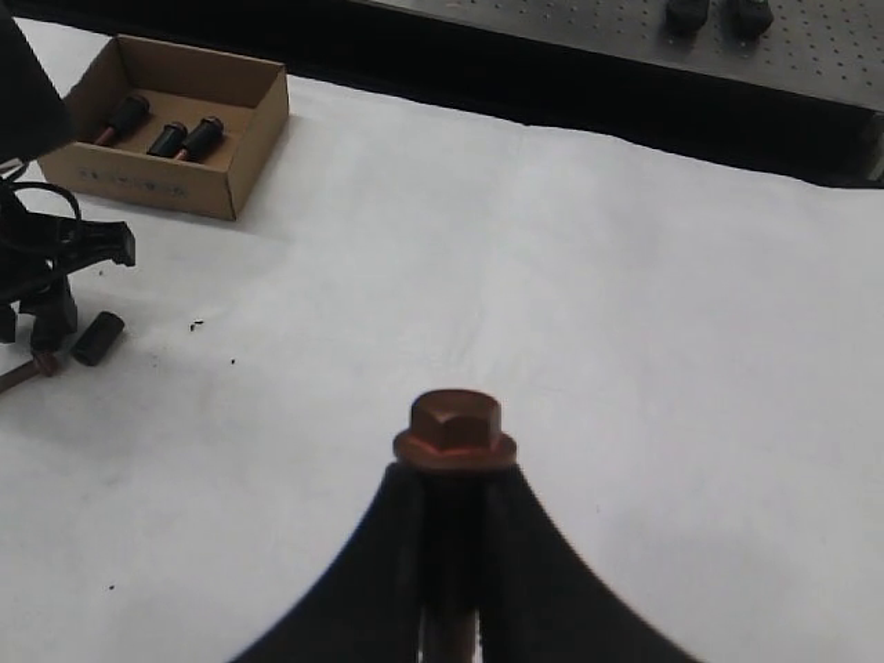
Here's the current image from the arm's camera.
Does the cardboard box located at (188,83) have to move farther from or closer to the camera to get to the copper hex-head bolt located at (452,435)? closer
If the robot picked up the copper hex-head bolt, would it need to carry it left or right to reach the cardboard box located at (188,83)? left
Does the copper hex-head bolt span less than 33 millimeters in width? yes
